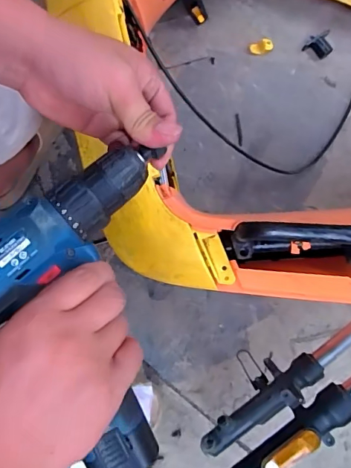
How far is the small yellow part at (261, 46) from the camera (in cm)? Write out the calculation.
Edge pixels: (249, 52), (272, 42)
Physical size ≈ 4.8 cm
Size in the image = sqrt((272 - 249)^2 + (52 - 42)^2) = 25 px
Focal length ≈ 420 px
Depth = focal length * physical size / size in the image = 420 * 4.8 / 25 = 80.6 cm
